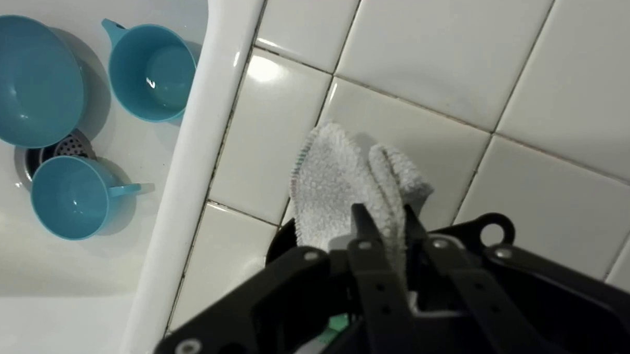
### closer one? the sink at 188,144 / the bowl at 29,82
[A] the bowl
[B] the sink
B

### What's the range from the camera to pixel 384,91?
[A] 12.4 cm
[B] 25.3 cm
B

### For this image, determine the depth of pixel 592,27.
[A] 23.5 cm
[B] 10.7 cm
A

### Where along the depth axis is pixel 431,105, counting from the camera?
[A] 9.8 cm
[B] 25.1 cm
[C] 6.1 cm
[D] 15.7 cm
B

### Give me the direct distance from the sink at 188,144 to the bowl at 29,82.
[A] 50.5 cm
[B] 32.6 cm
B

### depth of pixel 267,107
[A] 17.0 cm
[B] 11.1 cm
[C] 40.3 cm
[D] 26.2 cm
D

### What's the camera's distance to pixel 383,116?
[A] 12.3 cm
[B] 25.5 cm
B

